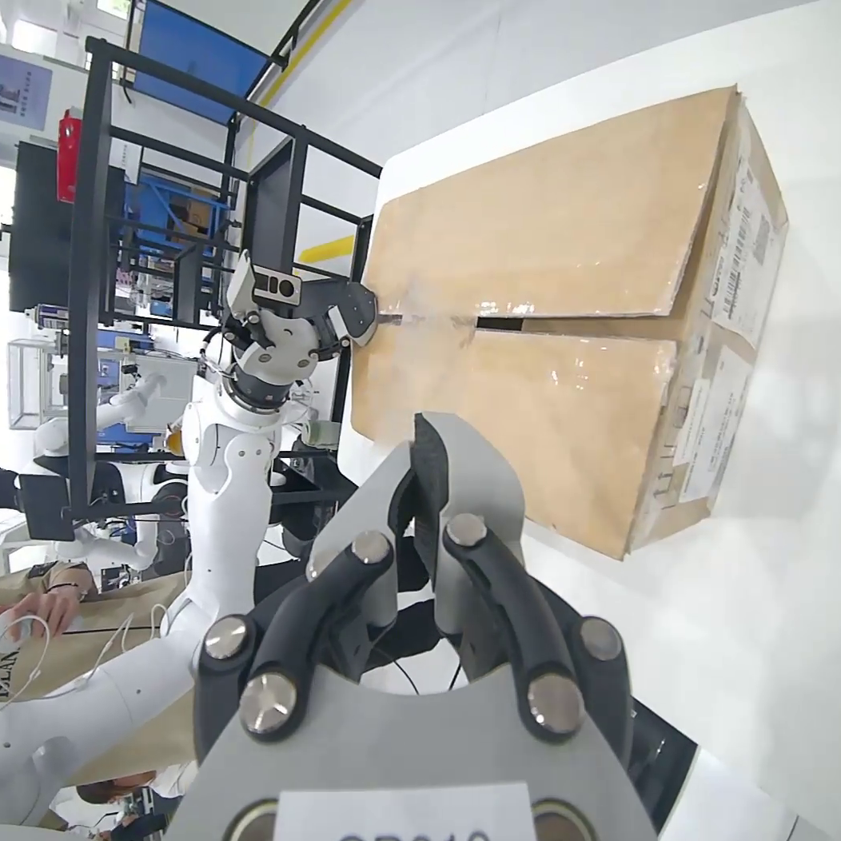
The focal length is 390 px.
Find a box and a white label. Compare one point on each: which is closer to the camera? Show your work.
Box: at (575, 294), depth ≈ 22.7 cm
White label: at (468, 813), depth ≈ 4.7 cm
Depths: 4.7 < 22.7
Closer to the camera: white label
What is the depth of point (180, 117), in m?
2.978
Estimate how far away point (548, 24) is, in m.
1.114
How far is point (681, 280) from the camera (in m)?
0.183
